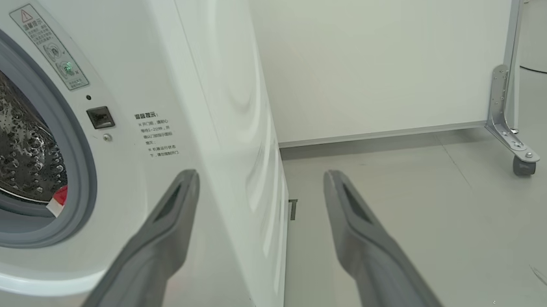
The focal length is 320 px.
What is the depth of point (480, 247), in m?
0.630
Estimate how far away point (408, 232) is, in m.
0.710
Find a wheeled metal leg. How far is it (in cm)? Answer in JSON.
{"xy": [524, 165], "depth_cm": 74.4}
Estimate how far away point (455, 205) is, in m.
0.743
